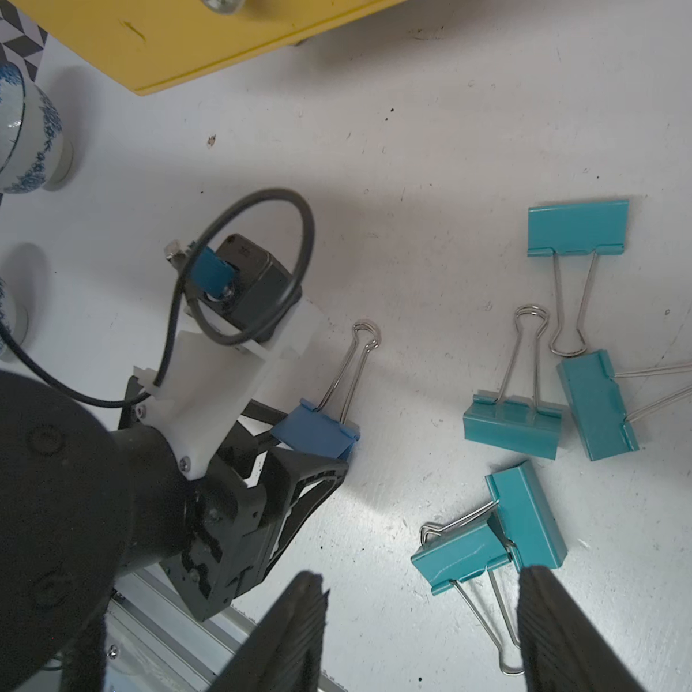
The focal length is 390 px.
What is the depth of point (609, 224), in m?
0.20
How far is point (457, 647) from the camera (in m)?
0.21
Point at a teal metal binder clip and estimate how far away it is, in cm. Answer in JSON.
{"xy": [508, 531], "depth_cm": 20.3}
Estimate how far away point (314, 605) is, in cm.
8.4
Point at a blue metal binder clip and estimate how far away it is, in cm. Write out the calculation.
Pixel: (515, 424)
Opposite edges: (506, 449), (538, 306)
Apparent size = √((538 − 506)² + (449 − 306)²) = 147 px
Real size ≈ 7.7 cm
Distance = focal length × real size / apparent size = 390 × 7.7 / 147 = 20.4 cm
